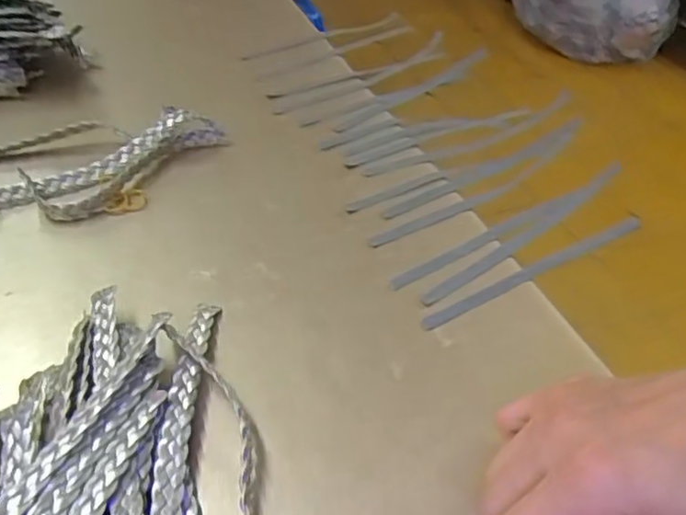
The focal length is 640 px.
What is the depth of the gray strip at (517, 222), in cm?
39.7
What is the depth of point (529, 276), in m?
0.367
